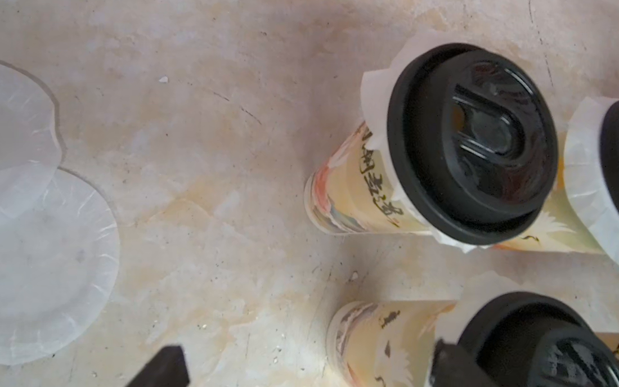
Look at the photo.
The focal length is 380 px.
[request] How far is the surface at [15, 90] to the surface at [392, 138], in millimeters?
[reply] 271 mm
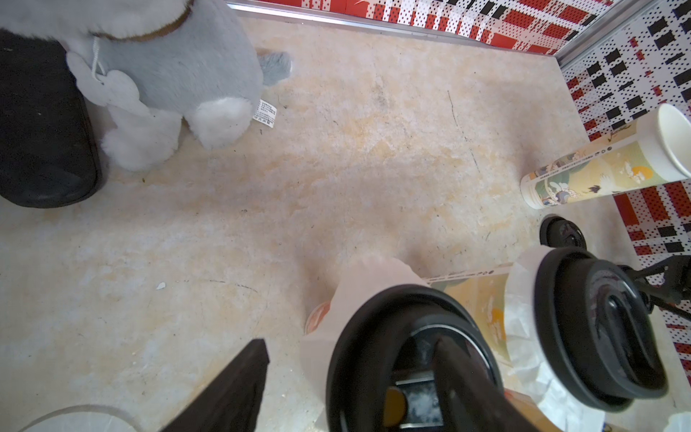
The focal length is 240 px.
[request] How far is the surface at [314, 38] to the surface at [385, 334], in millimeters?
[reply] 394 mm
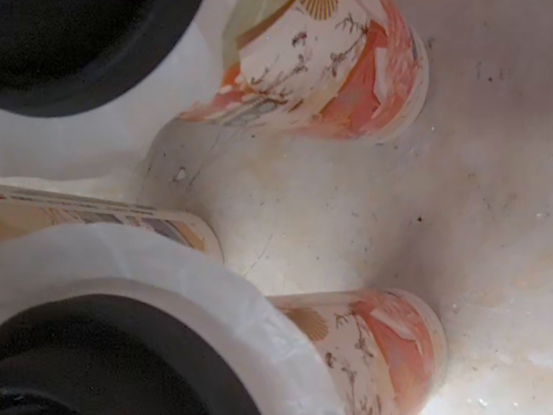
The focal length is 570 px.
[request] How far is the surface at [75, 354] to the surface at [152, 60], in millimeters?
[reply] 57 mm
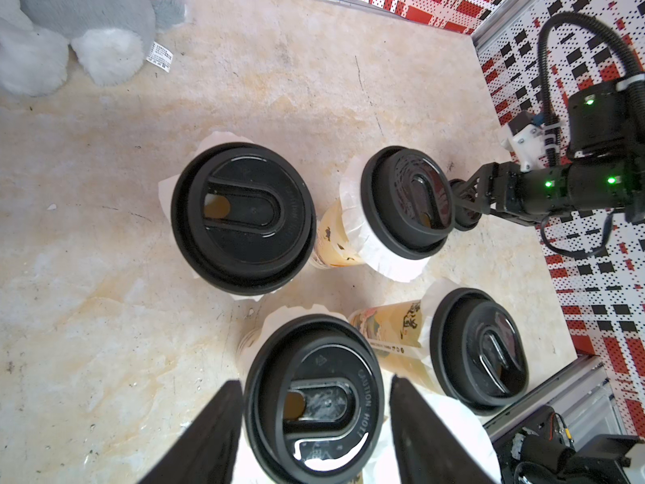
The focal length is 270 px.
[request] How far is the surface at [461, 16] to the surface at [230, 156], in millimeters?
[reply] 753 mm
